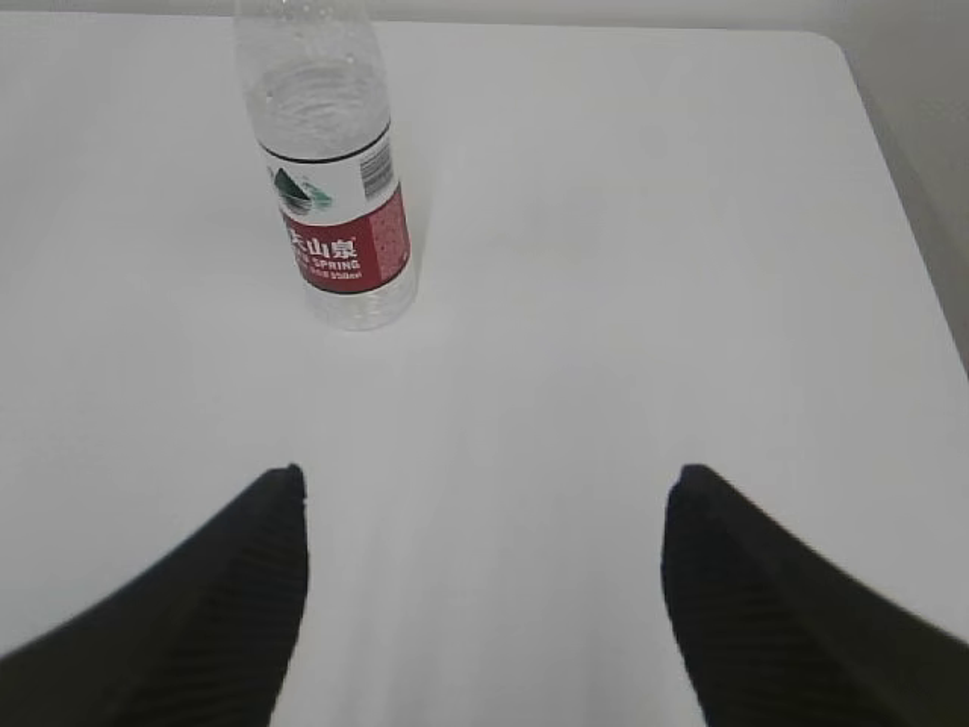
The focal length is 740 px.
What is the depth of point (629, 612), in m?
0.32
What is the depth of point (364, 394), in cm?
39.7
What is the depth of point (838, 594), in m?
0.08
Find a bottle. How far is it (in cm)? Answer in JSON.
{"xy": [308, 53], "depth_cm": 30.4}
